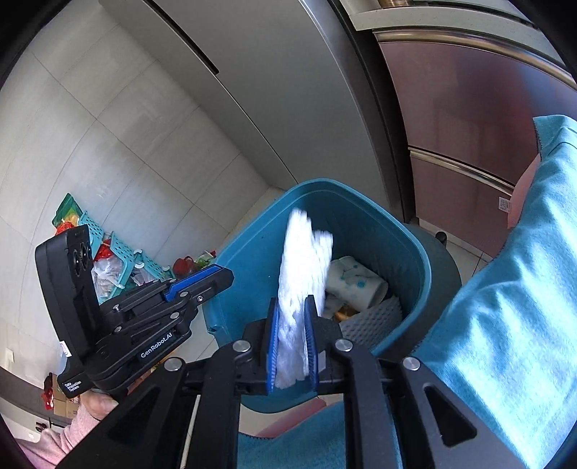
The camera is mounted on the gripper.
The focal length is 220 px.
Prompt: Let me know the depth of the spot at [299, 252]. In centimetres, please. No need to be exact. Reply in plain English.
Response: The distance between the lens and the spot at [299, 252] is 15 cm.

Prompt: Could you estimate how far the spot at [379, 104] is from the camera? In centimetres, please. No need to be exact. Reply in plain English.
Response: The spot at [379, 104] has a depth from the camera of 42 cm.

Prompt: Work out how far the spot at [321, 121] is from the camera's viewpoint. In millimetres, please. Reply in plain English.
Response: The camera sees the spot at [321, 121] at a depth of 523 mm.

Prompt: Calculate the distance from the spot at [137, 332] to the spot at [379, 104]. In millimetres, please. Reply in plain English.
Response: A straight line from the spot at [137, 332] to the spot at [379, 104] would be 601 mm long.

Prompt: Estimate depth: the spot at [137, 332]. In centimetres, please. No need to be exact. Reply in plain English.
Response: From where the picture was taken, the spot at [137, 332] is about 11 cm away.

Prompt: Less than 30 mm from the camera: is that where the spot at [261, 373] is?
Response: No

